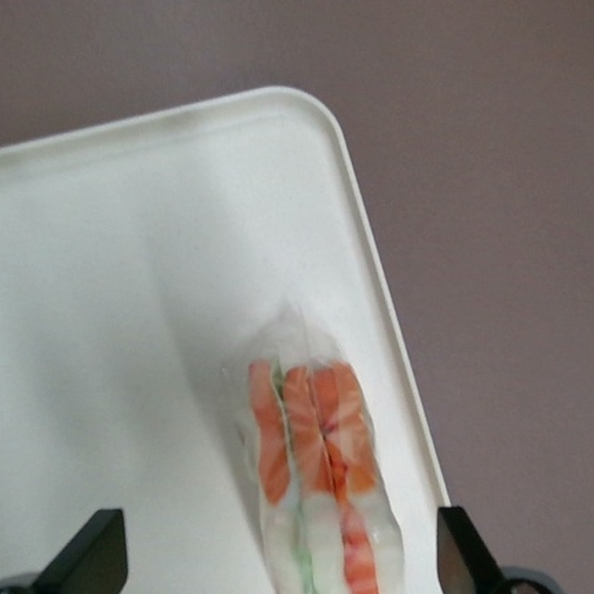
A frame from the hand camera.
To point right at the tray at [54, 316], I need to shift 12.2cm to the left and 4.6cm up.
For the fingers to line up with the sandwich at [316, 497], the hand should shift 0.8cm to the right.
Seen from the camera, the tray at [54, 316] lies at a depth of 26.1cm.
Depth-wise, along the approach, the sandwich at [316, 497] lies in front of the fingers by 5.2cm.
